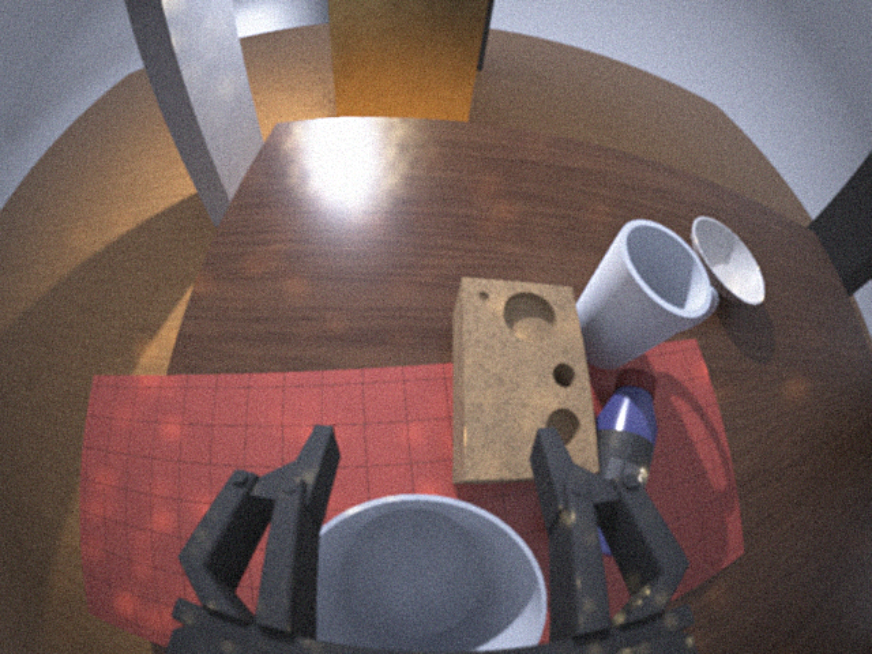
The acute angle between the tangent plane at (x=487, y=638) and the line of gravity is 5°.
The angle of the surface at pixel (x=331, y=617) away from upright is 6°.
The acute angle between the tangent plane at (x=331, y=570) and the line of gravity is 8°.
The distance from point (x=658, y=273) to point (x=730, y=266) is 9 in.
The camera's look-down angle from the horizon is 62°.
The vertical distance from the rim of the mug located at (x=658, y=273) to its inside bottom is 4 in.
